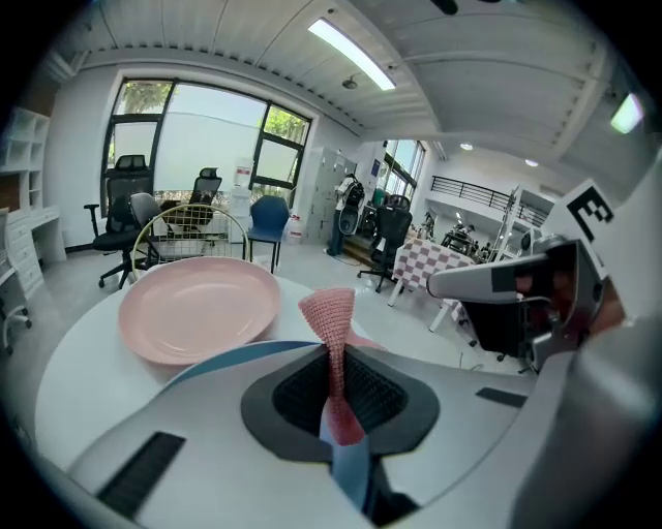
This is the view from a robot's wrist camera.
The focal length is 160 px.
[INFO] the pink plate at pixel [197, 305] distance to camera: 0.7 ft.
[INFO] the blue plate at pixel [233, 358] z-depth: 0.4 ft.
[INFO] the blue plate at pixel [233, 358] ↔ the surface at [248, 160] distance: 8.7 ft.
